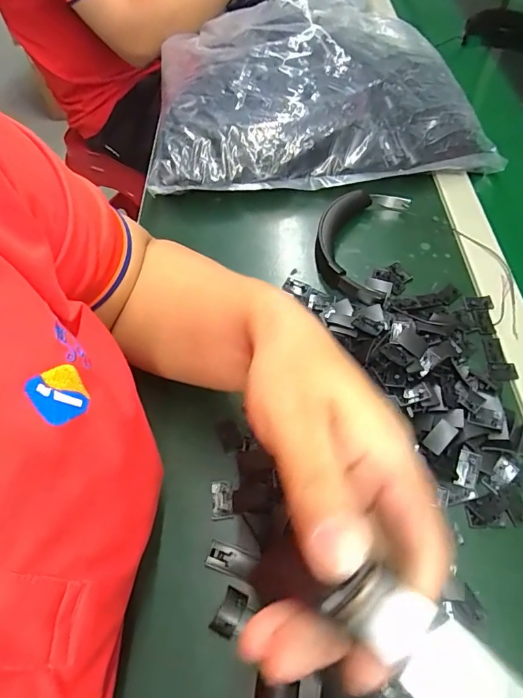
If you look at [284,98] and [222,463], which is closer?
[222,463]

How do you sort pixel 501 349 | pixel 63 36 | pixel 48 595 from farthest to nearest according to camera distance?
pixel 63 36 → pixel 501 349 → pixel 48 595

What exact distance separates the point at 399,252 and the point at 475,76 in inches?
24.62

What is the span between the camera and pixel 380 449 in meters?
0.161

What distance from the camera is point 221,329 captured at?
258mm

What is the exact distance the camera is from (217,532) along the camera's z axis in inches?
12.91

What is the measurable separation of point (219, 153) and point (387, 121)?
194 millimetres

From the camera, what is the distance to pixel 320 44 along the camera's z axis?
48.2 cm

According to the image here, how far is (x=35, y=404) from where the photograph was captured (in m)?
0.197

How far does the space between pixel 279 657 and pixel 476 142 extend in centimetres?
55.1

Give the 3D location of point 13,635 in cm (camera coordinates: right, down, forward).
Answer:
(-8.9, 10.3, 17.7)

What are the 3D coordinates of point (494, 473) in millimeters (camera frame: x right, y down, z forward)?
(174, 93, 330)

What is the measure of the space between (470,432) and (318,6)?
28.38 inches

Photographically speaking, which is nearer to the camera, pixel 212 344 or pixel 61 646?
pixel 61 646

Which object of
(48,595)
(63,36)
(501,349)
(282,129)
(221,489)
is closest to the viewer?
(48,595)

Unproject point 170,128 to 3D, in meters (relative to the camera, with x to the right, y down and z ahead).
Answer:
(-0.099, -0.242, 0.477)

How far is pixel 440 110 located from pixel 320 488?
0.509m

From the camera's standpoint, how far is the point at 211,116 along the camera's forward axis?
47.6 cm

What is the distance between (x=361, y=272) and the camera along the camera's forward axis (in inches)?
17.41

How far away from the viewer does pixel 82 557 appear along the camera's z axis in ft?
0.665

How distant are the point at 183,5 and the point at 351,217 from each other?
0.625 metres

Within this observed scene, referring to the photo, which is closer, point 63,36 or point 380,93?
point 380,93

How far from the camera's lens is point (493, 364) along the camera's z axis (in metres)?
0.382
